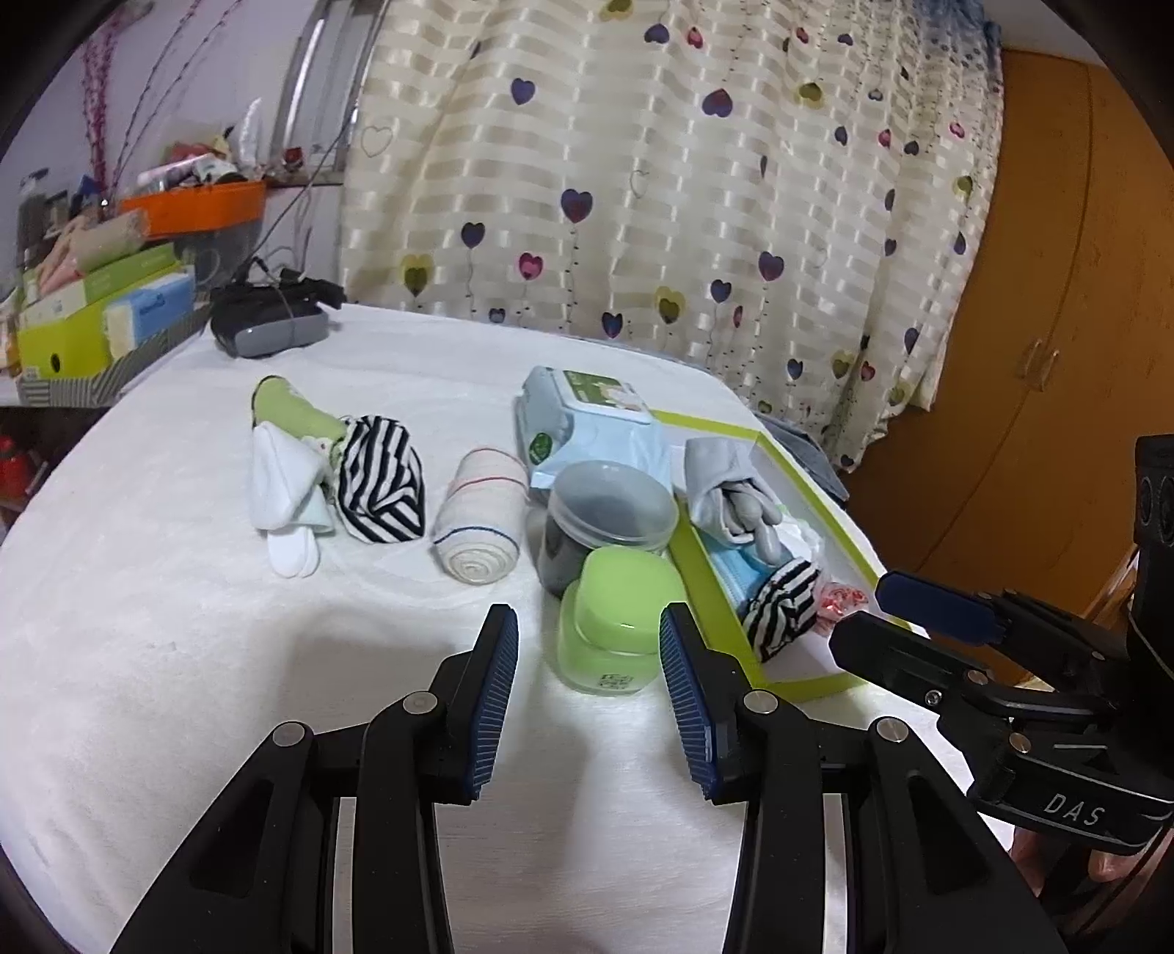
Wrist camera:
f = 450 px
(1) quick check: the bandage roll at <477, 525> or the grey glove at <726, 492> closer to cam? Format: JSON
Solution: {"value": "bandage roll"}
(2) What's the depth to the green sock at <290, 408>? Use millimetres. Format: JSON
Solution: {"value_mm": 245}
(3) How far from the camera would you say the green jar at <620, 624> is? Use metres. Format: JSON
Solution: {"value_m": 0.175}
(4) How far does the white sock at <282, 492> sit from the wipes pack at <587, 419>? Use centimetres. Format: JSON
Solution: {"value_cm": 18.7}
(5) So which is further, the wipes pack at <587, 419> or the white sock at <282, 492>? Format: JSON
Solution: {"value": "wipes pack"}
